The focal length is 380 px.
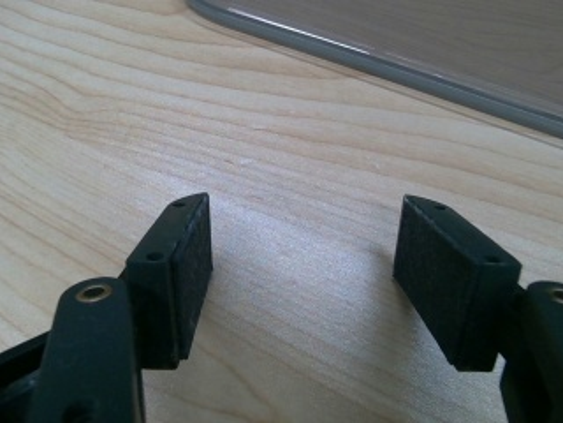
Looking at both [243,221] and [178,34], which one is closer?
[243,221]

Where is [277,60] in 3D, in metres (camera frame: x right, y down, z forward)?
(-0.002, -0.059, 0.150)

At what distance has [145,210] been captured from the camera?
0.115 meters

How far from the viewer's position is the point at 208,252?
97 mm

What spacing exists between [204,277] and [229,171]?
0.042m

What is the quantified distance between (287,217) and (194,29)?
0.097 metres

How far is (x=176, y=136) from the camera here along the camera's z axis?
130 millimetres

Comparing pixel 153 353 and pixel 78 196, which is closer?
pixel 153 353

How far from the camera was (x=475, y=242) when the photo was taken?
71mm

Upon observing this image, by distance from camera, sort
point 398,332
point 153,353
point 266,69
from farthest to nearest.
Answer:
point 266,69 → point 398,332 → point 153,353

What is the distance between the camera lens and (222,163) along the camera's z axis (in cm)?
12.5

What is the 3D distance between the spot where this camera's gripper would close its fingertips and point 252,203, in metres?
0.018

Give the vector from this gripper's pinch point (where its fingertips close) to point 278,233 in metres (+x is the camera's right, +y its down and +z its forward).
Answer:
(-0.007, 0.000, 0.000)

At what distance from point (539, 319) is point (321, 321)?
5.2 centimetres

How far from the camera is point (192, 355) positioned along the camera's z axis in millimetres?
95

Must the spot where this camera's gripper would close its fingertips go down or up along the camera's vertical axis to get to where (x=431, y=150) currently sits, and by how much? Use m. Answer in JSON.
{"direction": "up", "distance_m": 0.027}

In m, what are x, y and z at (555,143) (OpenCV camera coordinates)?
(0.094, -0.023, 0.132)

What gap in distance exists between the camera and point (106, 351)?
52mm

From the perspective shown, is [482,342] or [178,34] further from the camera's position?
[178,34]

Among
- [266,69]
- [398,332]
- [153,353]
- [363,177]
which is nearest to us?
[153,353]

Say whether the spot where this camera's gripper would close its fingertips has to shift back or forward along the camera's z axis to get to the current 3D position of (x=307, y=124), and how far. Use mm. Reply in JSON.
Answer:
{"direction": "forward", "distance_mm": 21}

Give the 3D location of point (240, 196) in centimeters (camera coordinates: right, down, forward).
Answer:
(-1.3, -0.5, 11.8)

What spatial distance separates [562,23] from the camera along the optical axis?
163mm

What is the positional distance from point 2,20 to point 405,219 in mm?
184

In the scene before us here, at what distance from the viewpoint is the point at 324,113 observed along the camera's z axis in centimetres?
13.6

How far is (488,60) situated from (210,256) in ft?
0.430

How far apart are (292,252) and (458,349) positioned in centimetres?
5.1
